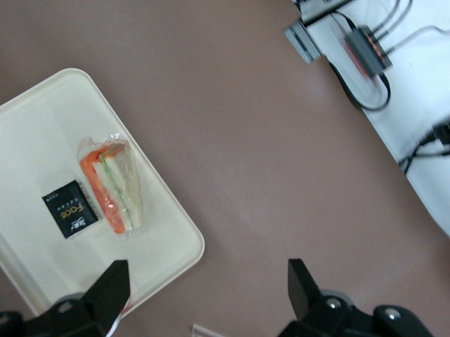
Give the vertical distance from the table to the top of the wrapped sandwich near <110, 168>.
11.3 cm

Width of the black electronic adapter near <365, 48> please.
5.4 cm

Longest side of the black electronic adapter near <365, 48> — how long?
9.4 cm

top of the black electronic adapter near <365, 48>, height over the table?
2.8 cm

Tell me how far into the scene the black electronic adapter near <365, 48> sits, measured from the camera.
48.3 cm

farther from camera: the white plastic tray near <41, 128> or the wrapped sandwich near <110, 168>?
The white plastic tray

